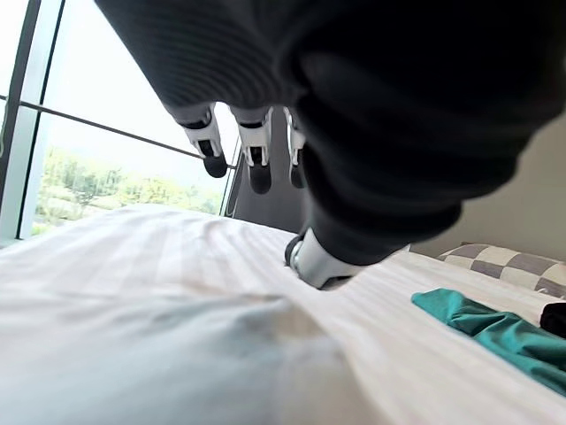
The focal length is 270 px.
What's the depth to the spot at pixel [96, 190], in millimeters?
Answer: 1897
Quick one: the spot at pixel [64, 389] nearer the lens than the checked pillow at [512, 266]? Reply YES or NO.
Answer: YES
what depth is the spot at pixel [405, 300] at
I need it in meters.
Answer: 0.480
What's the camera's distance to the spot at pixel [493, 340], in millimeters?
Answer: 340
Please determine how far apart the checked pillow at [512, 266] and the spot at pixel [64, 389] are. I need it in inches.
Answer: 59.5
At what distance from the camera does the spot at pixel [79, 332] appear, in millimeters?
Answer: 154
